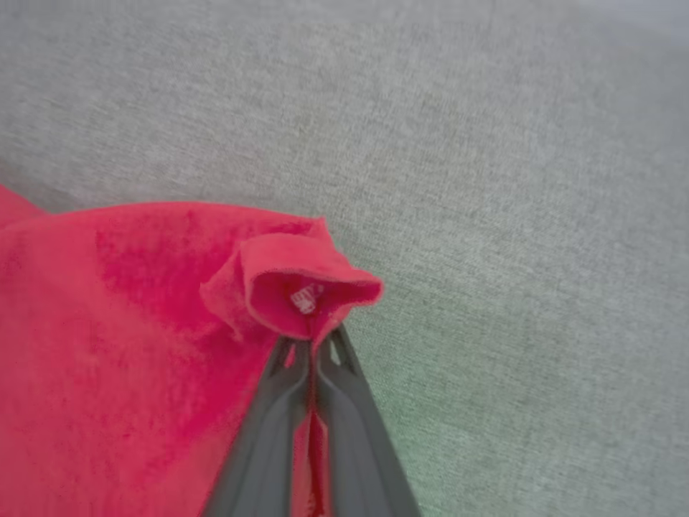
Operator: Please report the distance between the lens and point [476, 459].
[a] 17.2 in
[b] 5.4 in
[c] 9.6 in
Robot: [b]
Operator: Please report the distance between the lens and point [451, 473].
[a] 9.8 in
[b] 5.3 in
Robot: [b]
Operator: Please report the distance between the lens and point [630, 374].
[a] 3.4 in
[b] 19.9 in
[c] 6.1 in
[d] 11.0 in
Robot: [c]
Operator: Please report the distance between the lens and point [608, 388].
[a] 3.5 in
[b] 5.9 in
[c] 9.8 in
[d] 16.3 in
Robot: [b]
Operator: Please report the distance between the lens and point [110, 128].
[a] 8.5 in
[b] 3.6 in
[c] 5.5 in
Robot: [c]
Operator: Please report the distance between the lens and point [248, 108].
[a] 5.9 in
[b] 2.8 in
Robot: [a]
